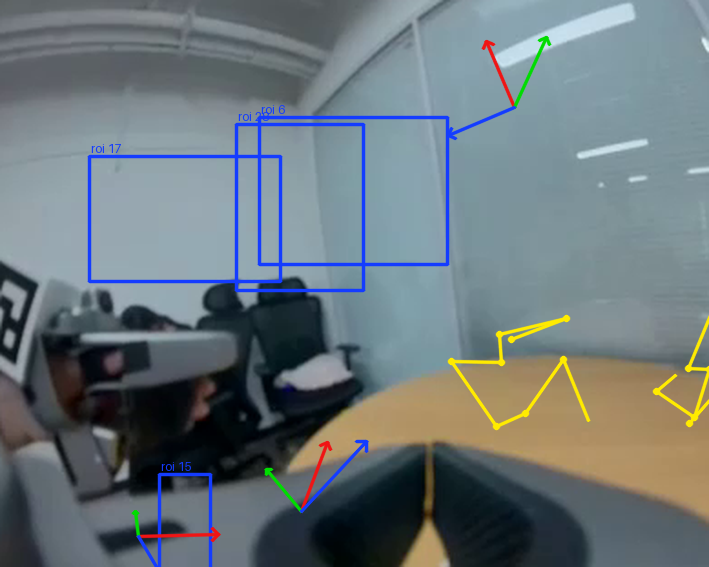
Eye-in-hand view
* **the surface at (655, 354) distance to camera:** 48 cm
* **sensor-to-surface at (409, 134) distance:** 126 cm
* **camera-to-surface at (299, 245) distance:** 214 cm
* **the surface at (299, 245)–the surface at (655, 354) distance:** 215 cm
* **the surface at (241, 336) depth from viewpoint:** 155 cm
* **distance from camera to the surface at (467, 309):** 108 cm
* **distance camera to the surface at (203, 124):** 190 cm
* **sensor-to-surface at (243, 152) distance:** 202 cm
